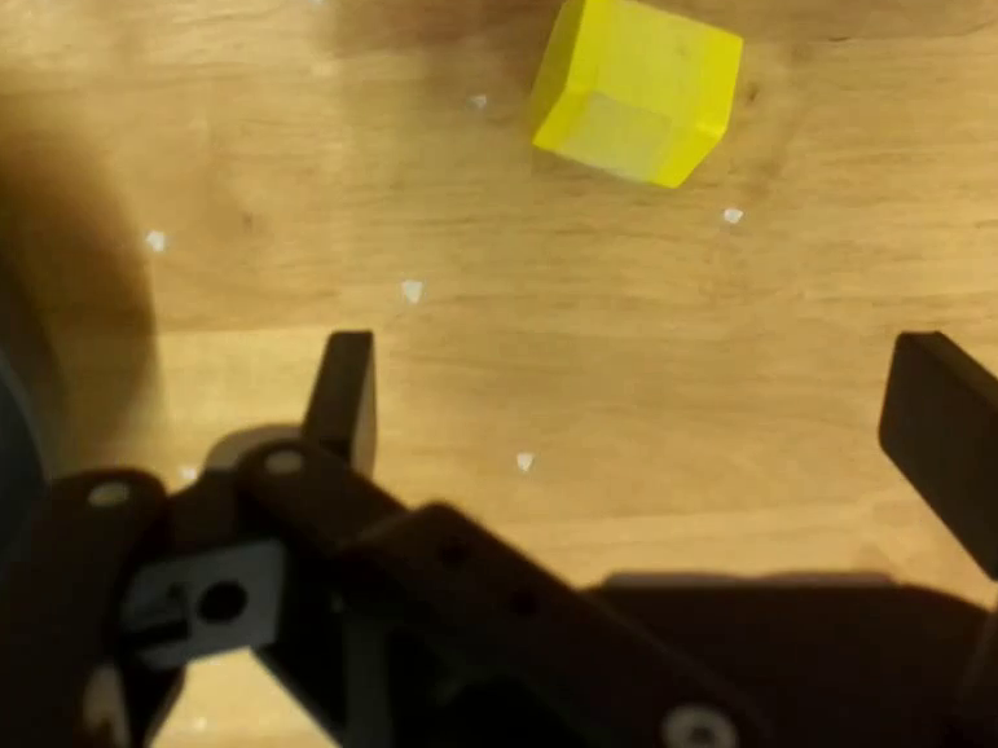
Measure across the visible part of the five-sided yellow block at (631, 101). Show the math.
Real size: about 4.1 cm
Endpoints: (608, 173), (662, 10)
Size in pixels = sqrt((662 - 608)^2 + (173 - 10)^2) = 172 px
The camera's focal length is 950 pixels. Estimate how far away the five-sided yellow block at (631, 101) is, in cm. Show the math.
Depth = focal length * real size / size in pixels = 950 * 4.1 / 172 = 22.6 cm
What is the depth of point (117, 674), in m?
0.08
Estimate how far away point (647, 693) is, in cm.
7.1
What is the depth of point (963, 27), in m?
0.26
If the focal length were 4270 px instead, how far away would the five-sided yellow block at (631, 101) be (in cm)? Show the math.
Depth = focal length * real size / size in pixels = 4270 * 4.1 / 172 = 101.8 cm
